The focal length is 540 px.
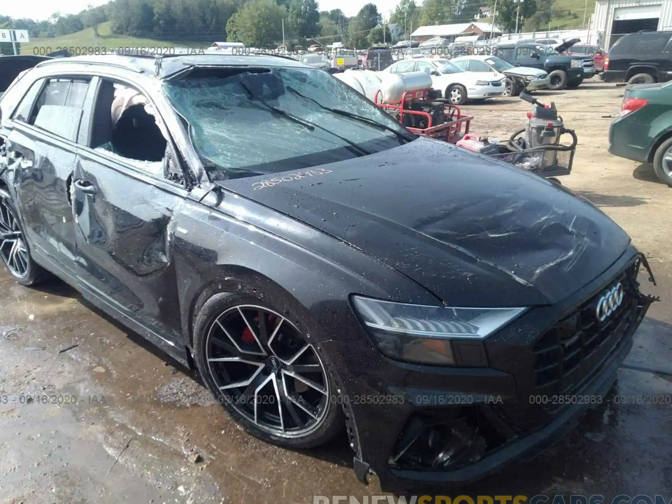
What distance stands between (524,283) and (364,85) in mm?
6647

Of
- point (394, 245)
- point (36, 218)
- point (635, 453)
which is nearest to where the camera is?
point (394, 245)

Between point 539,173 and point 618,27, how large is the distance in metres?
41.6

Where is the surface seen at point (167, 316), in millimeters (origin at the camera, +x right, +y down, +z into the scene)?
(-860, 329, 2753)

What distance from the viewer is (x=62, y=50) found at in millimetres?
14340

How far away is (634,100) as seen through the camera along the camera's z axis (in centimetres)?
709

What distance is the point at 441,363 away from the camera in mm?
1909

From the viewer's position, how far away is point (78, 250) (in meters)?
3.32

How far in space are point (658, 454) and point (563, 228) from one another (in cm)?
113

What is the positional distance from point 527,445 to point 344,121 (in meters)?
2.20

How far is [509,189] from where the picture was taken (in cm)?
275

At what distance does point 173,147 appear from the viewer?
265cm

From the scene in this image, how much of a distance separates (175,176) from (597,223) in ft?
6.76

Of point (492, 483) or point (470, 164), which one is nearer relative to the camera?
point (492, 483)

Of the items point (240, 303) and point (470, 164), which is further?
point (470, 164)

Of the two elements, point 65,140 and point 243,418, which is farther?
point 65,140

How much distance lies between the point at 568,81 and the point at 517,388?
22.2 meters

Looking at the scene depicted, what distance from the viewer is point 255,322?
238cm

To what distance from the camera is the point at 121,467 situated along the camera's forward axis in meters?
2.47

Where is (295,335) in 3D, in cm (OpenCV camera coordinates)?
(-17, 36, 231)

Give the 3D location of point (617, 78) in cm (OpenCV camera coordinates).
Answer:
(914, -563, 1794)

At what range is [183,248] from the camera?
251 centimetres

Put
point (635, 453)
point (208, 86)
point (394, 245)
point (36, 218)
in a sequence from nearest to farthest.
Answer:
point (394, 245)
point (635, 453)
point (208, 86)
point (36, 218)
